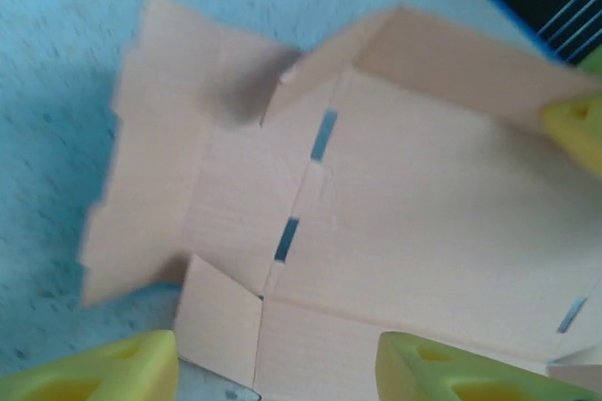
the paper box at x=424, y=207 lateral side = right
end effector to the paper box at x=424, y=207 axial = 9.2 centimeters
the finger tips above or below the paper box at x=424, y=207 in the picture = below
